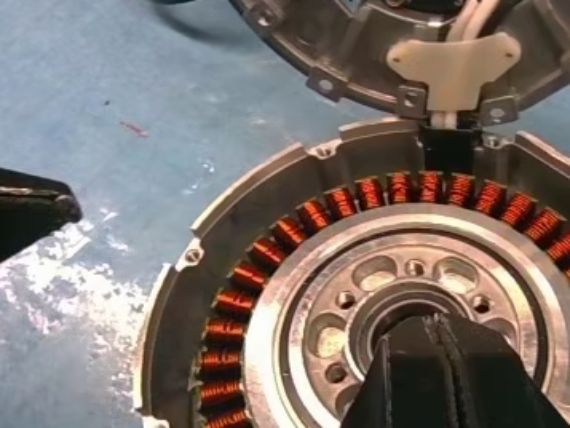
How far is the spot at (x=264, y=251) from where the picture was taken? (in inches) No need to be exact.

5 in

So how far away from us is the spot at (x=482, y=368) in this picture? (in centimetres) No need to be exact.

7 cm

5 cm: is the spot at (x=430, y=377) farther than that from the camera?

yes

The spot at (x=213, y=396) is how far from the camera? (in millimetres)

104 mm

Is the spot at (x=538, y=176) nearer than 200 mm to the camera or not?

yes

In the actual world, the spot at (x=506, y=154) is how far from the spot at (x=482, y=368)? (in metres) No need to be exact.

0.06 m

